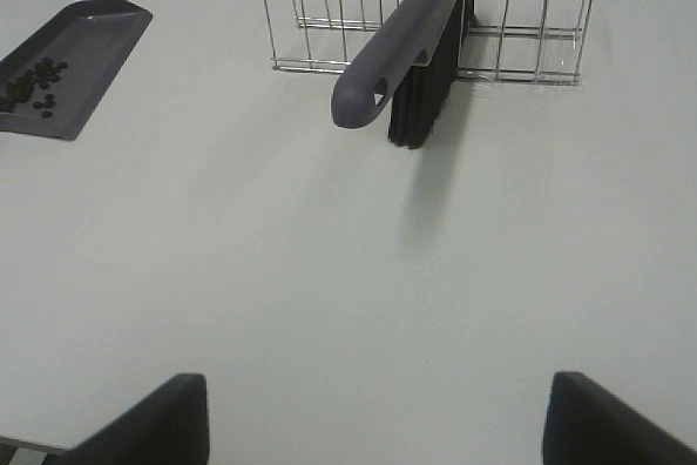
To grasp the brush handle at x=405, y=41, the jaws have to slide right.
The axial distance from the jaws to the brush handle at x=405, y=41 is 30.1cm.
